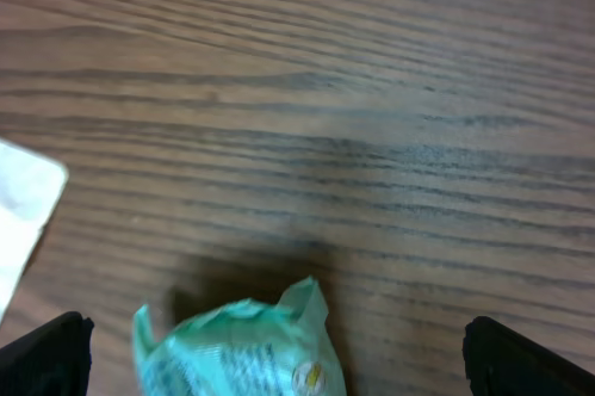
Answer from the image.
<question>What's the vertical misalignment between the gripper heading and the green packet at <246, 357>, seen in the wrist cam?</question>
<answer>Nudge it 1.0 inches down.</answer>
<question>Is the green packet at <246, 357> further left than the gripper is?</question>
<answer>yes</answer>
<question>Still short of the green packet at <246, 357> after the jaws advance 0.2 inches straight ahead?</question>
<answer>yes</answer>
